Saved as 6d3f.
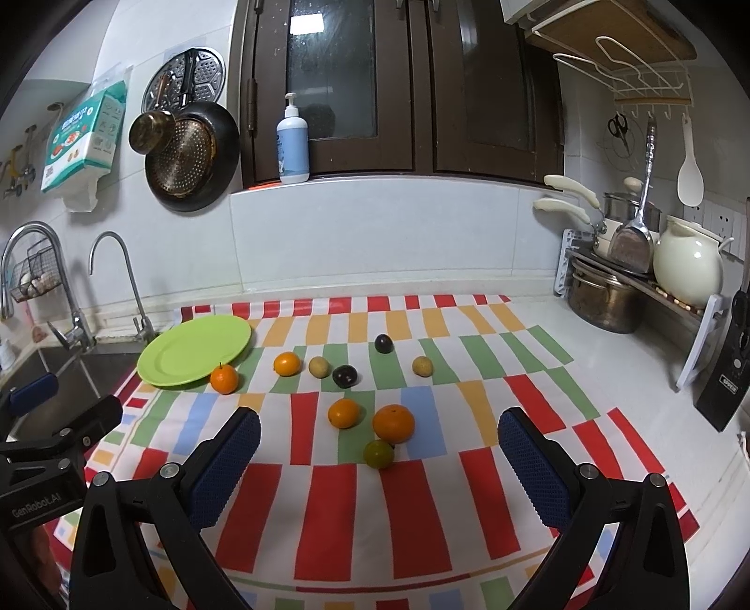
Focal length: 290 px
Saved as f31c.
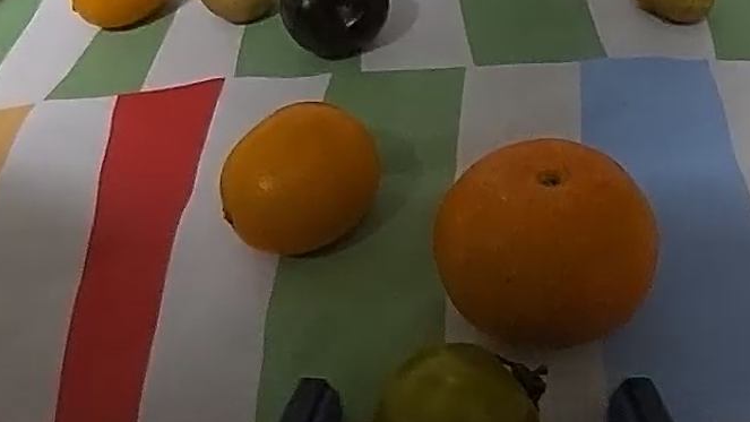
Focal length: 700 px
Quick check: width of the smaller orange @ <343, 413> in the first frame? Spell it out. Three centimetres
